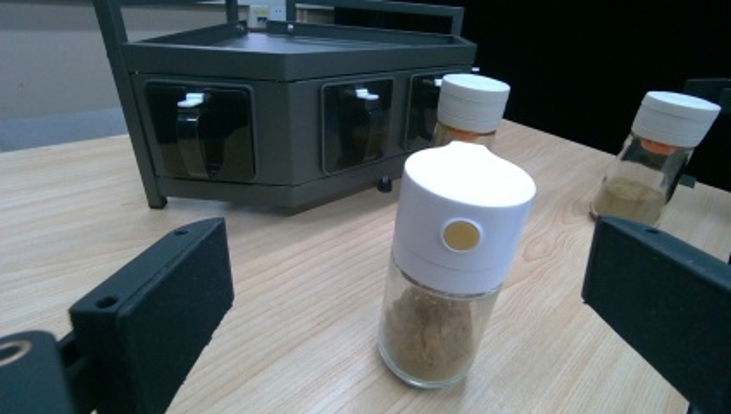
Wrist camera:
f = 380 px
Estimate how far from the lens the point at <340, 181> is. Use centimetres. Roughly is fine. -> Approximately 44 cm.
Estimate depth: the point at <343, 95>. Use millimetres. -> The camera is 390 mm from the point at <343, 95>.
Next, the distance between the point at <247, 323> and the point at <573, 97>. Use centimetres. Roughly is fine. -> It comes to 92 cm.
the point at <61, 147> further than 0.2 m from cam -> yes
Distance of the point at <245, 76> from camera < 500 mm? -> yes
